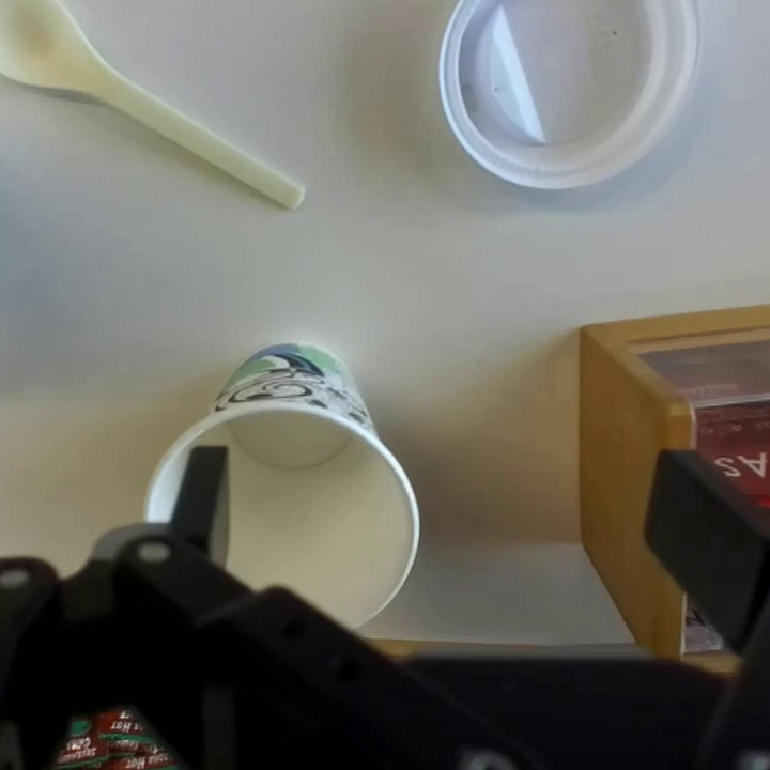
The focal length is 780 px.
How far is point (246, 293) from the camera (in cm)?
34.4
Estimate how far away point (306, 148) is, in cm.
32.1
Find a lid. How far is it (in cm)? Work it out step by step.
Pixel: (566, 71)
Edge pixels: (442, 94), (686, 94)
Apparent span = 686 - 442 = 244 px
Actual span ~ 9.4 cm
Depth = focal length * actual span / apparent span = 780 * 9.4 / 244 = 30.0 cm
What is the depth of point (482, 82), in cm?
30.5
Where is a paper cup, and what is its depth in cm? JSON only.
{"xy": [323, 525], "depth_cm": 33.9}
